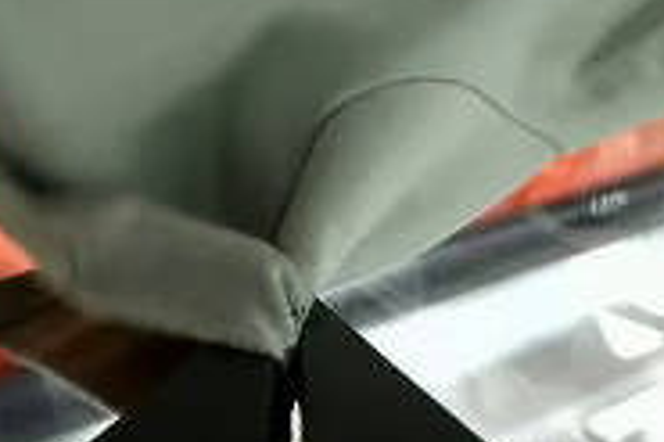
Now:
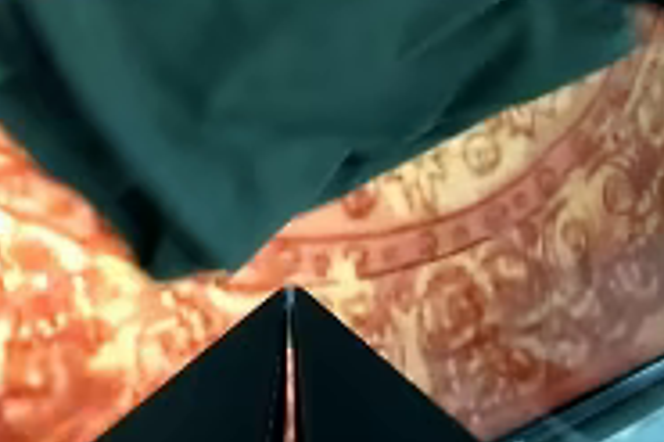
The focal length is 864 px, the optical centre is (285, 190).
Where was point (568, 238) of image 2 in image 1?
out of view
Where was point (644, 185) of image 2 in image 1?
out of view
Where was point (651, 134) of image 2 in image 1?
out of view
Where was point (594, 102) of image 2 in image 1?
out of view
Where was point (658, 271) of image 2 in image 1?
out of view
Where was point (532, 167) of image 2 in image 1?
out of view
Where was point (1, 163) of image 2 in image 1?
out of view
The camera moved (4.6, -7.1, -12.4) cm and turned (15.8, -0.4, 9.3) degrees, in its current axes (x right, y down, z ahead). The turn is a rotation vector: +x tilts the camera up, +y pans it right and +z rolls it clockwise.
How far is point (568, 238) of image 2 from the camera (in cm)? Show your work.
Same point in image 1: out of view, so can't triangulate
Depth by eye ~ 64.4 cm
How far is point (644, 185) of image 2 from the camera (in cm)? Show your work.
Same point in image 1: out of view, so can't triangulate
Depth by eye ~ 68.4 cm
